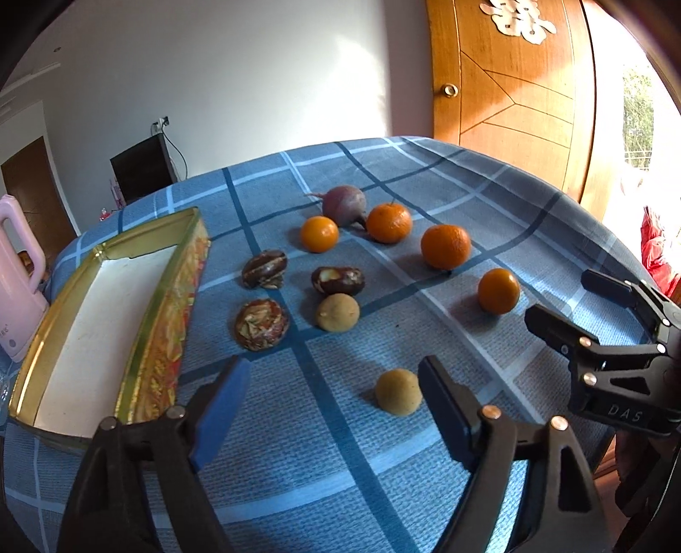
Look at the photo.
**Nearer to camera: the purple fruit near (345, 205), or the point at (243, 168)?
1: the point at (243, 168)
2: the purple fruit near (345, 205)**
2

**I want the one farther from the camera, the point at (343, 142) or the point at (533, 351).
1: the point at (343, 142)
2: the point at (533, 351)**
1

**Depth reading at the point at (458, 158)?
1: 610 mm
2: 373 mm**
2

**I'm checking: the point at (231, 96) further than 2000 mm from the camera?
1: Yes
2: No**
2

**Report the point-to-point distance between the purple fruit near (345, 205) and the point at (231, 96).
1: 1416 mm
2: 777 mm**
1

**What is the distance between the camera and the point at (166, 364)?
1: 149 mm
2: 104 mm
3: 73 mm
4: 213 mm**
1

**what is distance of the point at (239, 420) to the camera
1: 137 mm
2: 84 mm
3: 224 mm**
1

